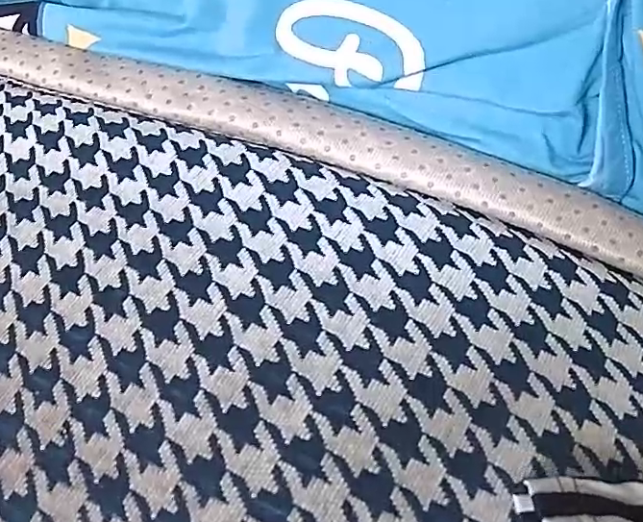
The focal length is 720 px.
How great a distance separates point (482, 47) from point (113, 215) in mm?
179

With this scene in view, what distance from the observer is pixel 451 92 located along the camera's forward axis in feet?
1.08

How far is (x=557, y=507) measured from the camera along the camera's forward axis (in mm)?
208

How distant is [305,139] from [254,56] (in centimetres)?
5.9

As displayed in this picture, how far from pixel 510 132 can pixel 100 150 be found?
0.636ft

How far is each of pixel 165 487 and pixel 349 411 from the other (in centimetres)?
6.7

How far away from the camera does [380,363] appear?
25.2 centimetres

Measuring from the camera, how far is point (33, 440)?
22.7 cm

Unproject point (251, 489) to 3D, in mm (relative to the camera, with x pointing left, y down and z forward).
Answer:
(23, 71, 217)

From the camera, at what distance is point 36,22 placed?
38.7 centimetres

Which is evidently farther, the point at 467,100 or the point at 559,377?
the point at 467,100

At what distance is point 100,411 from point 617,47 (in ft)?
0.84

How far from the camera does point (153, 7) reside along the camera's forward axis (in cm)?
37.1

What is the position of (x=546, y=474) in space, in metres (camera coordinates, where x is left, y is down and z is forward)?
(-0.075, 0.070, 0.222)

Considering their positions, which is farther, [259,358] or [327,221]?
[327,221]

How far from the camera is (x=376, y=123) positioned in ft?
1.11

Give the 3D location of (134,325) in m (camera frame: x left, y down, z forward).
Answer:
(0.070, 0.022, 0.262)

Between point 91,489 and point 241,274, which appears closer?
point 91,489

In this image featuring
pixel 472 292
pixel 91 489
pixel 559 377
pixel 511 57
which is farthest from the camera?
pixel 511 57

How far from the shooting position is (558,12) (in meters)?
0.29

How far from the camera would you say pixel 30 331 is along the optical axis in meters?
0.26

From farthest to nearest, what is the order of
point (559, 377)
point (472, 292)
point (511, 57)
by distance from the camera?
point (511, 57)
point (472, 292)
point (559, 377)

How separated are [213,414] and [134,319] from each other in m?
0.05
